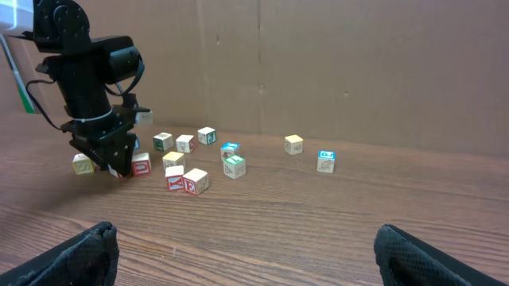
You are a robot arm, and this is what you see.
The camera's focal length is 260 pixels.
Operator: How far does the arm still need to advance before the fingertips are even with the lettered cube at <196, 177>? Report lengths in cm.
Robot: About 28.7 centimetres, forward only.
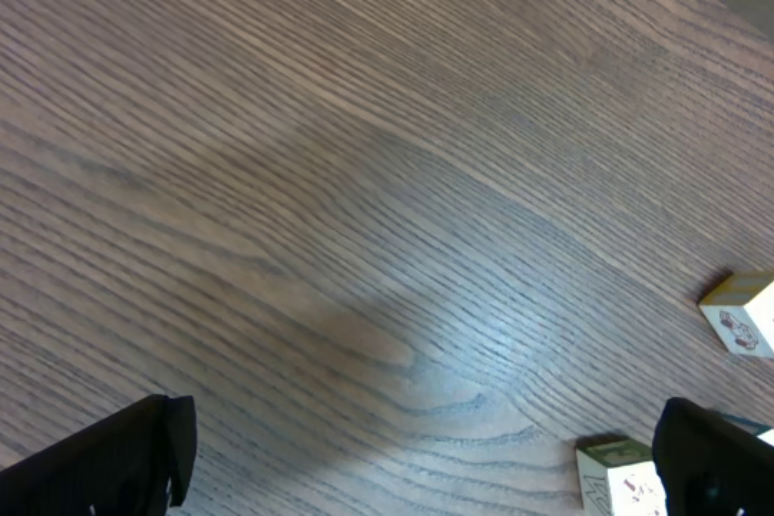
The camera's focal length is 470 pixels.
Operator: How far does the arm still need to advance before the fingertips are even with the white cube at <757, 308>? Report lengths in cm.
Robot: About 11.0 centimetres, forward only.
